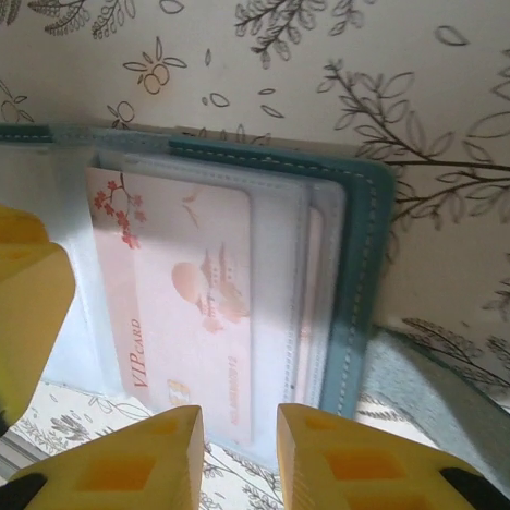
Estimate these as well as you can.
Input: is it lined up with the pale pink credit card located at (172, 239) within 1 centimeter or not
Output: no
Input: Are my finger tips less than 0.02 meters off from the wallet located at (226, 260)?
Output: no
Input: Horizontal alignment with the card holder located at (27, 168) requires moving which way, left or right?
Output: left
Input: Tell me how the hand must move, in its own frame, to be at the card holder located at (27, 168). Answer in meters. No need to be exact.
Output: left: 0.06 meters, up: 0.04 meters, forward: 0.06 meters
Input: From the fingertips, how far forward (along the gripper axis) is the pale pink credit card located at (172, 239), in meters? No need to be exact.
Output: 0.04 meters
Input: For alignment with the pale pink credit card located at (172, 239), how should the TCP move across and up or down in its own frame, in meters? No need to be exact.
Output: left: 0.02 meters, up: 0.03 meters
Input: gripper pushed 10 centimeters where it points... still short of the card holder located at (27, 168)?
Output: no
